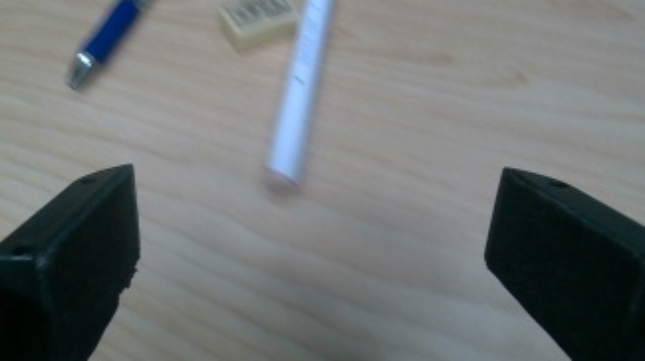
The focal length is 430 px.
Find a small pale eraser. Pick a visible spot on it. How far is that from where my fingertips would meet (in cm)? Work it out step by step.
Where the fingertips would meet: at (303, 195), depth ~ 11.2 cm
Small pale eraser: at (258, 16), depth ~ 19.8 cm
Forward = object depth - fingertip depth = 19.8 - 11.2 = 8.6 cm
Right of the fingertips ~ -1.4 cm
Down from the fingertips ~ -7.7 cm
Total distance = sqrt(forward**2 + right**2 + down**2) = sqrt(8.6**2 + (-1.4)**2 + (-7.7)**2) = 11.6 cm
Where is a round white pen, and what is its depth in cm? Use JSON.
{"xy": [286, 161], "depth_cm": 15.7}
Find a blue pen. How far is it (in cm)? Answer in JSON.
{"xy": [92, 56], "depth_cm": 19.1}
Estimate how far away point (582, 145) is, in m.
0.173
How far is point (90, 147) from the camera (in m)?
0.175
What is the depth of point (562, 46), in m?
0.203
